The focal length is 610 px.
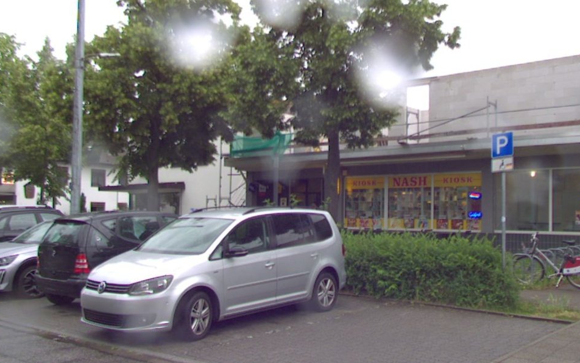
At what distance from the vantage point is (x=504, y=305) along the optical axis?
9.66 metres

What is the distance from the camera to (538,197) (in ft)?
65.6

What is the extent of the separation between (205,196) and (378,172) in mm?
14888

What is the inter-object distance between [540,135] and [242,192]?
1885cm

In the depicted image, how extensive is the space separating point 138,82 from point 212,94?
405 centimetres

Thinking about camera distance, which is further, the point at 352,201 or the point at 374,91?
the point at 352,201

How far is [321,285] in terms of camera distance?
948 centimetres

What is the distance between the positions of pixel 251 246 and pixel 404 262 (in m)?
2.69

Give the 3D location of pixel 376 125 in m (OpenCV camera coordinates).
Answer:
(2.26, -1.42, 15.89)

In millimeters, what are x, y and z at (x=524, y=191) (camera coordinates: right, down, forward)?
(9080, 368, 23231)

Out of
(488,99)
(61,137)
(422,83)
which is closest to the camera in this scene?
(488,99)

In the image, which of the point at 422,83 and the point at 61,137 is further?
the point at 61,137

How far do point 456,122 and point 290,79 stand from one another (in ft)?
26.4

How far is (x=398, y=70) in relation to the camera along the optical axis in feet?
52.7

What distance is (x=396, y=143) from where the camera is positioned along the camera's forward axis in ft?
75.6

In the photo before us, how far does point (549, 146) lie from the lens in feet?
60.7

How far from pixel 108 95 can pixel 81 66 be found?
70.5 inches

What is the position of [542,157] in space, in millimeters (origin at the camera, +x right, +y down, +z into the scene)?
(8254, -772, 19679)

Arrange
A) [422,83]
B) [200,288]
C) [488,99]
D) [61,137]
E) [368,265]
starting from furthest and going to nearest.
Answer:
[61,137] → [422,83] → [488,99] → [368,265] → [200,288]

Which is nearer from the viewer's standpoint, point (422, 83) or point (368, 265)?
point (368, 265)

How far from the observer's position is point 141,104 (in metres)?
21.5

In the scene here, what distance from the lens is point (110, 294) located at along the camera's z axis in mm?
7485

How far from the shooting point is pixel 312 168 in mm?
25461
